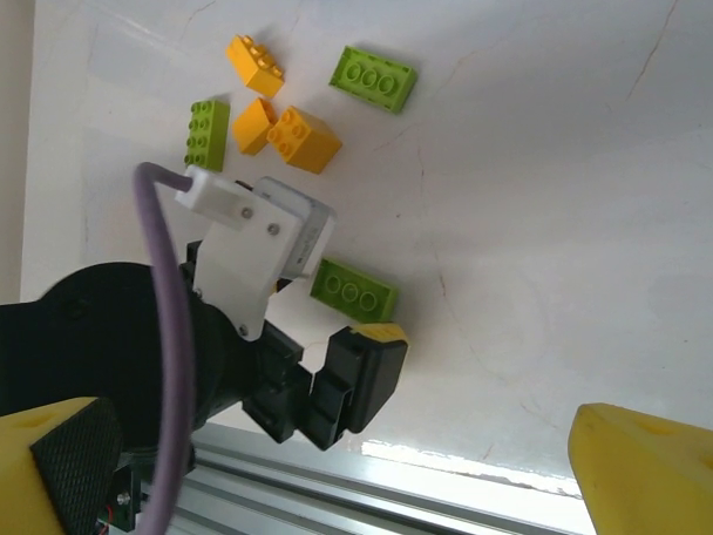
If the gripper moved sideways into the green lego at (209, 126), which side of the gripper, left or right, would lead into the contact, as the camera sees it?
left
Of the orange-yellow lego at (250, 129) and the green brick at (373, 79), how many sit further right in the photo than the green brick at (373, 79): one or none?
none
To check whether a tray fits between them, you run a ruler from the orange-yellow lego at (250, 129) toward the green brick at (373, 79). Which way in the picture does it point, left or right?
right
